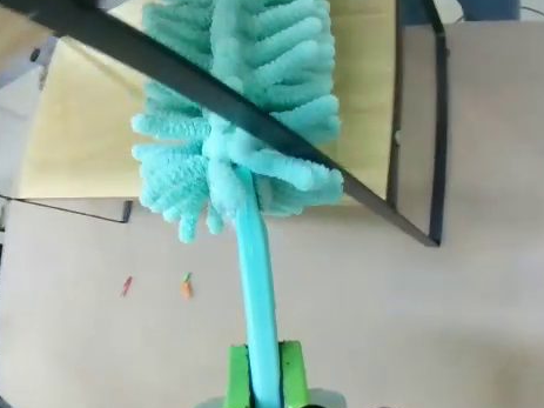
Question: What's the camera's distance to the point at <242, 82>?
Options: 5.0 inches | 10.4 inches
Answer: 5.0 inches

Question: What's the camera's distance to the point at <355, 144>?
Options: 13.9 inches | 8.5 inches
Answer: 8.5 inches

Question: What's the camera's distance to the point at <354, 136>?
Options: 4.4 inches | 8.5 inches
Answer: 8.5 inches

